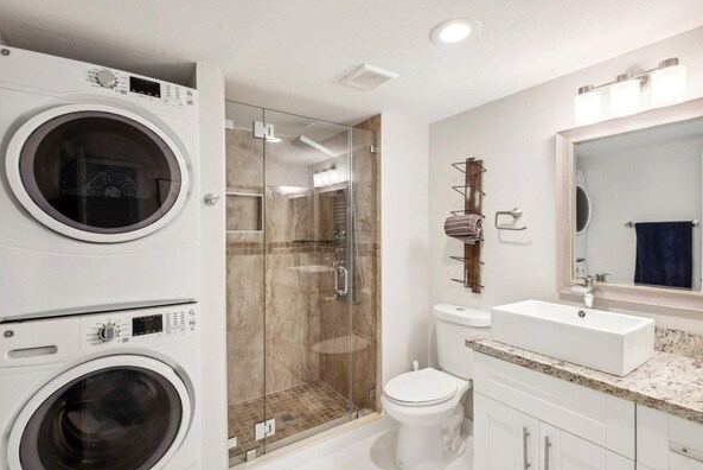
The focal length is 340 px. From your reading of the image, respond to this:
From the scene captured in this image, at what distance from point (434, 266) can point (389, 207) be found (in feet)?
2.00

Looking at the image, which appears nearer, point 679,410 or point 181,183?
point 679,410

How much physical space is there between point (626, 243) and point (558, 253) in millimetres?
302

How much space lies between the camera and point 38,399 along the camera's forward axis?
126cm

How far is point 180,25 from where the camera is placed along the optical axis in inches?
56.3

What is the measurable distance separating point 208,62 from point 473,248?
6.44ft

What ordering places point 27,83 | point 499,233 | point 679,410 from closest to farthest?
point 679,410
point 27,83
point 499,233

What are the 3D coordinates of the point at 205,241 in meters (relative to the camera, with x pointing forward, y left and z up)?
(1.76, 0.75, -0.03)

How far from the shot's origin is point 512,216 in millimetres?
2168

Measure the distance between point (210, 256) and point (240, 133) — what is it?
2.74 ft

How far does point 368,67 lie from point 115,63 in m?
1.27

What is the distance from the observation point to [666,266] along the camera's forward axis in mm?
1558

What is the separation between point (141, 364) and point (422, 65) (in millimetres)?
1923

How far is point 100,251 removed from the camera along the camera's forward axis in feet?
4.57

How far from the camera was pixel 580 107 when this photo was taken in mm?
1746

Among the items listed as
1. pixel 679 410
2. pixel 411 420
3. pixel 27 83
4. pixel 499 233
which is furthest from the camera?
pixel 499 233

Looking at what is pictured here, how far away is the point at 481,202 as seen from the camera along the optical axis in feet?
7.72

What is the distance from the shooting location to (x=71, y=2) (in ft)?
4.18

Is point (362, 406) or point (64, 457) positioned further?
point (362, 406)

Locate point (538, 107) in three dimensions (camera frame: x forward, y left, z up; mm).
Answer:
(2013, -1100, 747)

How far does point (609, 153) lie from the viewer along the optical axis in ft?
5.70

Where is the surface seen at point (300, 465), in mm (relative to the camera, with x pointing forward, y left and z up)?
(2107, 313, -1419)
